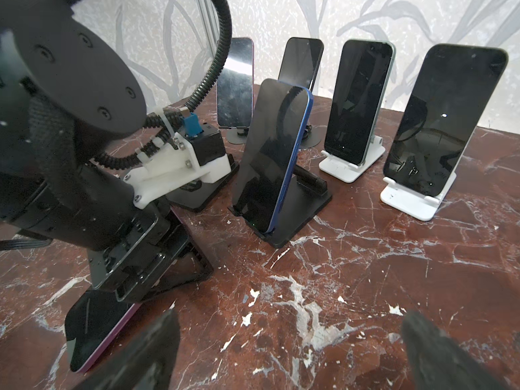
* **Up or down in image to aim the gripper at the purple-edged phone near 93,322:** Down.
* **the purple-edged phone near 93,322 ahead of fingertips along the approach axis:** 0.077 meters.
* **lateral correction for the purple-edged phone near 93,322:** Left.
